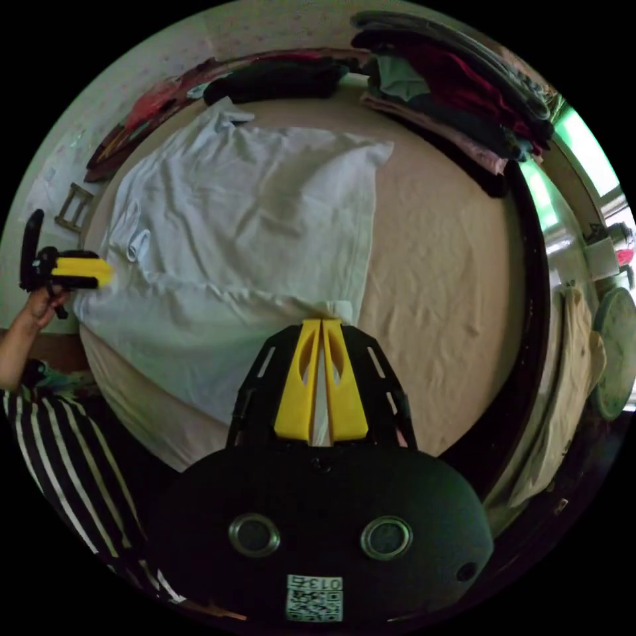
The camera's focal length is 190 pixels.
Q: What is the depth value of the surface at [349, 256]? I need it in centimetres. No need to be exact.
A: About 18 centimetres
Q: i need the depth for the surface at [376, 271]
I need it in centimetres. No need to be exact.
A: About 18 centimetres
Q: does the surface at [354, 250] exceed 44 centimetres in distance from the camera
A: No
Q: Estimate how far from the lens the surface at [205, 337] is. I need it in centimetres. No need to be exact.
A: About 18 centimetres
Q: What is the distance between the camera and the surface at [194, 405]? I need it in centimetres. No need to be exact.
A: About 18 centimetres
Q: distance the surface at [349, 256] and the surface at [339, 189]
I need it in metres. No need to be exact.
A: About 0.09 metres
